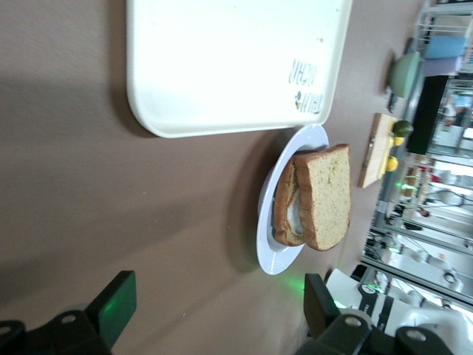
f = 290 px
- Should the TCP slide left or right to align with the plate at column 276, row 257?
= right
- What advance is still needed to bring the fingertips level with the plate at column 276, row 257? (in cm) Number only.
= 24.4
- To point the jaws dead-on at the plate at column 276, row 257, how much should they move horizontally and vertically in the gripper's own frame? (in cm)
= right by 6.5 / down by 6.9
